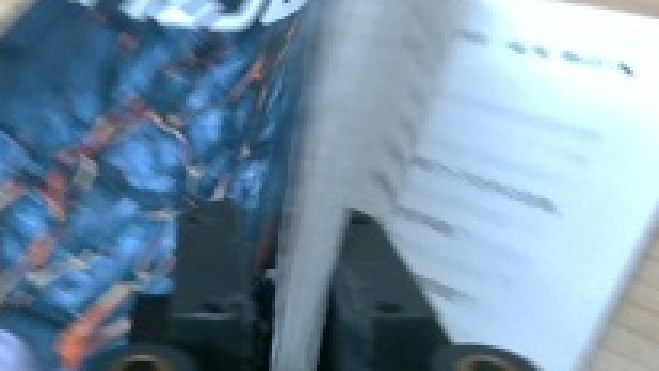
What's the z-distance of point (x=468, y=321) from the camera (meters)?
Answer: 0.146 meters.
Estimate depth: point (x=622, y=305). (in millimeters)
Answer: 145 millimeters.
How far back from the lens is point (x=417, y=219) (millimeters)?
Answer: 160 millimeters.
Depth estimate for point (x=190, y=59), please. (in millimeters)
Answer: 186 millimeters.
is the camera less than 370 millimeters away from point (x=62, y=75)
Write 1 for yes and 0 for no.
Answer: 1
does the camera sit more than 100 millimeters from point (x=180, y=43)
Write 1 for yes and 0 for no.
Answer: 1
